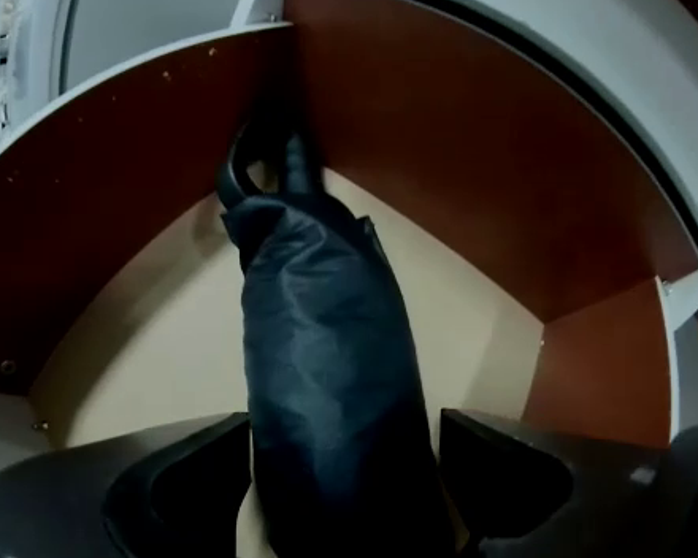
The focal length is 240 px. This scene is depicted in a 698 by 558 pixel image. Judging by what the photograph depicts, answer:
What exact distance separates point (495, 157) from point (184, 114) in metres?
0.17

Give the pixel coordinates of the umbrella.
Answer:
(314, 314)

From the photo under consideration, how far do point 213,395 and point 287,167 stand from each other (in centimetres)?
12.6

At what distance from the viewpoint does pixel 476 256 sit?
6.60 inches

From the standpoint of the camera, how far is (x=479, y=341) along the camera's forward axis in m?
0.15

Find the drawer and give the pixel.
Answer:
[102, 251]

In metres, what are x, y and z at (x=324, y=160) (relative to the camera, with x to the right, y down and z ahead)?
(-0.020, -0.095, 0.183)

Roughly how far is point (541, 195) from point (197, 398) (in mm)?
219

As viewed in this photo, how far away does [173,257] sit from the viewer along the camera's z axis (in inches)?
5.35

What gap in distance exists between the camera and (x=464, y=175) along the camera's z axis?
132mm

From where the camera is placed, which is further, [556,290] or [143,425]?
[556,290]

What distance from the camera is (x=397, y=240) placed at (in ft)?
0.56

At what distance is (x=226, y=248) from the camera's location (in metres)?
0.14

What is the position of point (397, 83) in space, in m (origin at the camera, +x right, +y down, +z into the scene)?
(0.026, -0.110, 0.113)

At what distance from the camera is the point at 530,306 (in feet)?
0.54

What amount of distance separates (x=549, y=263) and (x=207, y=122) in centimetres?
23.6

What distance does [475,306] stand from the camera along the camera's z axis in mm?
161

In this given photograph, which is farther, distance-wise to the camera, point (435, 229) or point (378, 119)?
point (435, 229)
